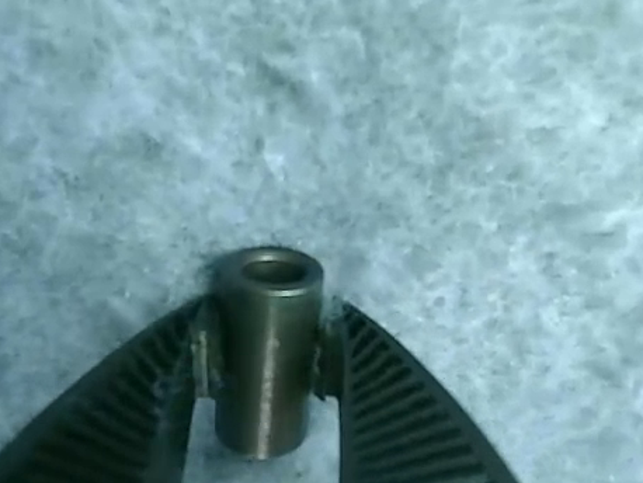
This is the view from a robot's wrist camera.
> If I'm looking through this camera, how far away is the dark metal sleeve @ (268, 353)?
approx. 0.11 m
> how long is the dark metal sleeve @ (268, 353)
approx. 0.04 m
